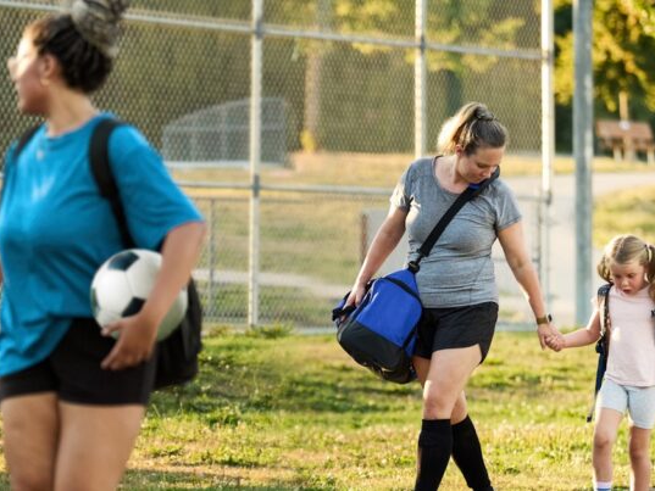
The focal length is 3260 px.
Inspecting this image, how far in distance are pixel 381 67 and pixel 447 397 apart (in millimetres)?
18172

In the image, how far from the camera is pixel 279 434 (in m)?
21.2

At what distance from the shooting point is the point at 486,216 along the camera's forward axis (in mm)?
14040

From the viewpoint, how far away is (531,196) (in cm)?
3228

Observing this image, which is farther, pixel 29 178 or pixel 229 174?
pixel 229 174

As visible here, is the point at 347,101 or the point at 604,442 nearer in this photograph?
the point at 604,442

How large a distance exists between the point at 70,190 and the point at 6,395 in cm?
61

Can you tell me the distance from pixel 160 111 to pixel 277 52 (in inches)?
70.3

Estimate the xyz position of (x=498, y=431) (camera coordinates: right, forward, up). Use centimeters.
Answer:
(113, 2155, -123)

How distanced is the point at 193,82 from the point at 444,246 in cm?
1772

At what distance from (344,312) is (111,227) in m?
6.19

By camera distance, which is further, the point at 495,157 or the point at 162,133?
the point at 162,133

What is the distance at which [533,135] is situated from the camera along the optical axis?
34.2 meters

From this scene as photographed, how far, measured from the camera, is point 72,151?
8.35 m

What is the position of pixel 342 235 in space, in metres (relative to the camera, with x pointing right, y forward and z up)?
(0.15, 33.44, 0.10)

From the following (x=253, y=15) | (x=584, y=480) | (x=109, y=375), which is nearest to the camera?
(x=109, y=375)

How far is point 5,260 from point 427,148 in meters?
23.9

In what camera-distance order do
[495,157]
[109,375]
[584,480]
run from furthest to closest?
[584,480] → [495,157] → [109,375]

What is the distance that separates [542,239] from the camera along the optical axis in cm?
3288

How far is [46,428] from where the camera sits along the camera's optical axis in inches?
330

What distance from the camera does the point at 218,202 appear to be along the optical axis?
31827mm

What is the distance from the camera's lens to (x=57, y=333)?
8.37m

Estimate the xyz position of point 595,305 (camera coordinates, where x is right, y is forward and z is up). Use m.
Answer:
(1.24, 15.04, -0.28)
